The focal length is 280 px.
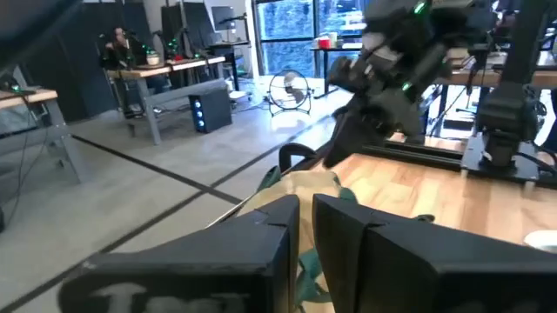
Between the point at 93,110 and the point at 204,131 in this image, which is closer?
the point at 204,131

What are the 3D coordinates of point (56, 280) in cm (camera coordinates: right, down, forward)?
(-121.2, 65.6, 150.9)

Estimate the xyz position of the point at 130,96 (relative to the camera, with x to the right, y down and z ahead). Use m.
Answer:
(-1.831, -0.771, 3.417)

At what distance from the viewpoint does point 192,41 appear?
11.474ft

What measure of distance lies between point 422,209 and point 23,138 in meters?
2.906

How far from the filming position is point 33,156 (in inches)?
122.31

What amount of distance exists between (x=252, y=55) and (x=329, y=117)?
7.598ft

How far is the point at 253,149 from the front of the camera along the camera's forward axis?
293.9cm

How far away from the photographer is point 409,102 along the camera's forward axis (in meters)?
0.332

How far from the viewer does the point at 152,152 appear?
304.5cm

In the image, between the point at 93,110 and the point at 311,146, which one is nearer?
the point at 311,146

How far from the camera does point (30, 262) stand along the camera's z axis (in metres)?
1.661

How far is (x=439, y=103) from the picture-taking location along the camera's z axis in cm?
262.6

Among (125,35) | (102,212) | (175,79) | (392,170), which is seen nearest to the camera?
(392,170)

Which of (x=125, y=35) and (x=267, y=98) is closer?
(x=125, y=35)

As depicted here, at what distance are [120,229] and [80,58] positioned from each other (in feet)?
10.004

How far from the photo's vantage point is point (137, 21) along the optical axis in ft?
13.712

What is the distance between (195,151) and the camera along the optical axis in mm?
2978

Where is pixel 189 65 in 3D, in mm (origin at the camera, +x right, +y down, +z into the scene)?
(-1045, -1076, 3228)

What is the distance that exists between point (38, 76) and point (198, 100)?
205.4 centimetres

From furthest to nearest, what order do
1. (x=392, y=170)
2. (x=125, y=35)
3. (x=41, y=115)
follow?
1. (x=125, y=35)
2. (x=41, y=115)
3. (x=392, y=170)

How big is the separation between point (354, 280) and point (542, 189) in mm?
662

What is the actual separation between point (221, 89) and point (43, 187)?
205.0cm
